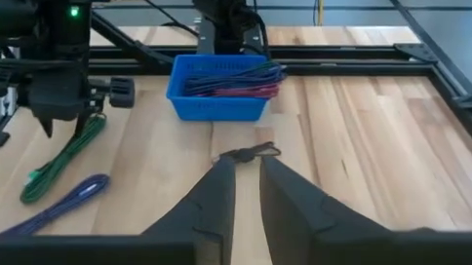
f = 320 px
1. sideways move needed to align with the blue basket at [195, 108]? (Unit: centimeters) Answer in JSON. Count right as positive.
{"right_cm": -4.5}
2. By how much should the gripper move forward to bring its tips level with the blue basket at [195, 108]? (Unit: centimeters) Answer in JSON.
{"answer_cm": 35.5}
